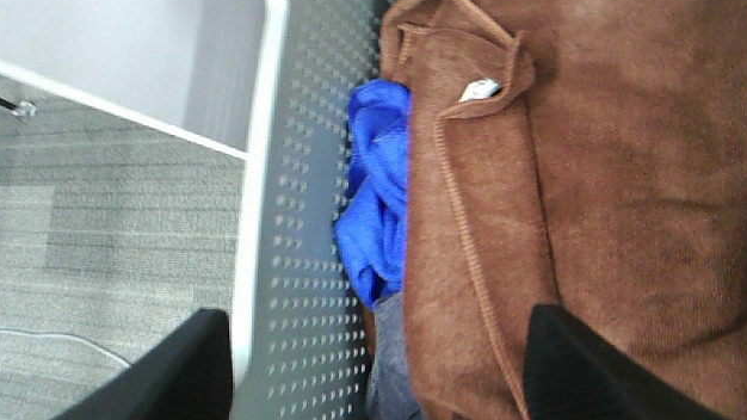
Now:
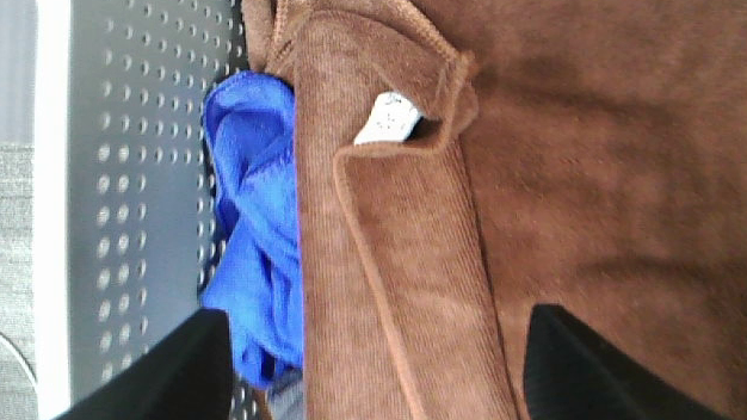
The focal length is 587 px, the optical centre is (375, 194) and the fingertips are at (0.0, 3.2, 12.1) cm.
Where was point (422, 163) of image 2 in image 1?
[497, 126]
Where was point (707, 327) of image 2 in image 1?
[710, 241]
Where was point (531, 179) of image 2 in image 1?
[580, 143]
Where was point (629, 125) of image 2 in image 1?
[656, 106]
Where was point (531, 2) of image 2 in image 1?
[585, 25]
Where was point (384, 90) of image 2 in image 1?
[473, 80]
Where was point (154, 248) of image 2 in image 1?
[309, 194]
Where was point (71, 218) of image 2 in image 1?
[268, 156]
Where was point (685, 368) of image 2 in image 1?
[692, 270]
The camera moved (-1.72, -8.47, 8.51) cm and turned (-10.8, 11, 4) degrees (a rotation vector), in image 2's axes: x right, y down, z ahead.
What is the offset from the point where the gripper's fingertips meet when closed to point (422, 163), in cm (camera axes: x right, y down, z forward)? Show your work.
Same point in image 1: (497, 126)
Lens distortion: small
Without the rotation = (497, 126) rotated by (10.8, -11, -4) degrees = (376, 8)
Shift in y = 8 - 163 = -155 px
Pixels from centre = 8 - 194 = -186 px
Depth = (focal length * move down - pixels from centre * move ahead) / shift = (587 * (-8.47) - (-186) * 8.51) / (-155) = (-4971.89 - (-1582.86)) / (-155) = -3389.03 / (-155) = 21.9 cm
Right of the camera = (x - centre x) * depth / focal length = (422 - 375) * 21.9 / 587 = 1.8 cm
Down from the camera = (y - centre y) * depth / focal length = (163 - 194) * 21.9 / 587 = -1.2 cm
From the fingertips = (right, down, depth) - fingertips = (1.8, -1.2, 21.9) - (0.0, 3.2, 12.1) = (1.8, -4.4, 9.8) cm
If I closed now, would that point be between the fingertips? no
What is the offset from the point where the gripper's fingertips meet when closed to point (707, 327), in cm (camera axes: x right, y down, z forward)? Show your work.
Same point in image 1: (710, 241)
Lens distortion: small
Without the rotation = (710, 241) rotated by (10.8, -11, -4) degrees = (574, 112)
Shift in y = 112 - 327 = -215 px
Pixels from centre = 112 - 194 = -82 px
Depth = (focal length * move down - pixels from centre * move ahead) / shift = (587 * (-8.47) - (-82) * 8.51) / (-215) = (-4971.89 - (-697.82)) / (-215) = -4274.07 / (-215) = 19.9 cm
Right of the camera: about 11.1 cm
Down from the camera: about 4.5 cm
From the fingertips = (right, down, depth) - fingertips = (11.1, 4.5, 19.9) - (0.0, 3.2, 12.1) = (11.1, 1.3, 7.8) cm
If I closed now, would that point be between the fingertips? no
